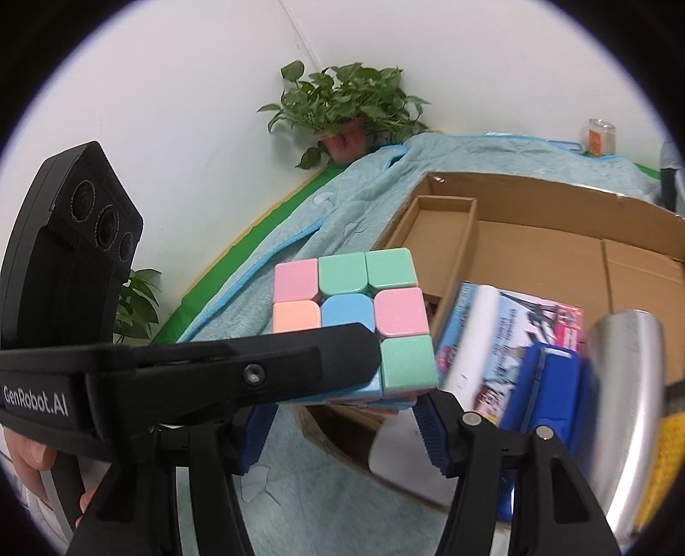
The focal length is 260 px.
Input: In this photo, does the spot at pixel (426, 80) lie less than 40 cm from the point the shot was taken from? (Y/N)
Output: N.
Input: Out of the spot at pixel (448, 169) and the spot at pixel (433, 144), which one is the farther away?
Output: The spot at pixel (433, 144).
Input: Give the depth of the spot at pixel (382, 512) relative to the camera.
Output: About 17.6 cm.
